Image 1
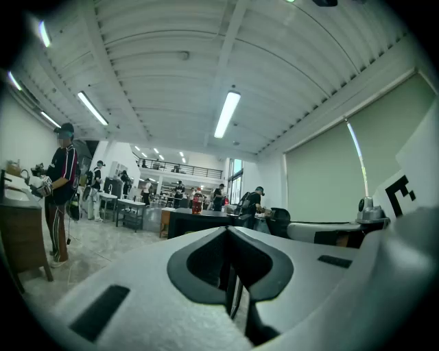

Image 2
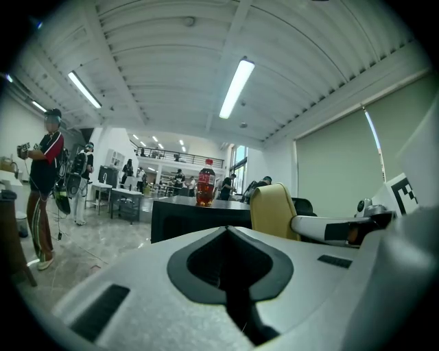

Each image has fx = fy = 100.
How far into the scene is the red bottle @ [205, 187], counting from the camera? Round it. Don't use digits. Thirty-three centimetres.
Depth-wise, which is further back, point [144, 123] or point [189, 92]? Point [144, 123].
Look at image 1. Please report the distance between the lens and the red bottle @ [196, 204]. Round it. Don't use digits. Sixty centimetres.
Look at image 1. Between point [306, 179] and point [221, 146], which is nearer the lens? Point [306, 179].
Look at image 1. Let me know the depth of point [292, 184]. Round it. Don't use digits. Two hundred twenty-four centimetres.
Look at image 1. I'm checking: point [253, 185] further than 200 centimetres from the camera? Yes.
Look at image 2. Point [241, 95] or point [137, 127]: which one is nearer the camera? Point [241, 95].
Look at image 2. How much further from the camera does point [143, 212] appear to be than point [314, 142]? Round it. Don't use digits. Fifty-nine centimetres.
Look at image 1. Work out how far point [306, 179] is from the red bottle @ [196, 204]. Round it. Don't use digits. Two hundred forty-two centimetres.
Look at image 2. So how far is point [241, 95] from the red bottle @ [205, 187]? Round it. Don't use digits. Two hundred four centimetres.
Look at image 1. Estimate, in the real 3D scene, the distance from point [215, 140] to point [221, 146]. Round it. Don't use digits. Thirty-seven centimetres.
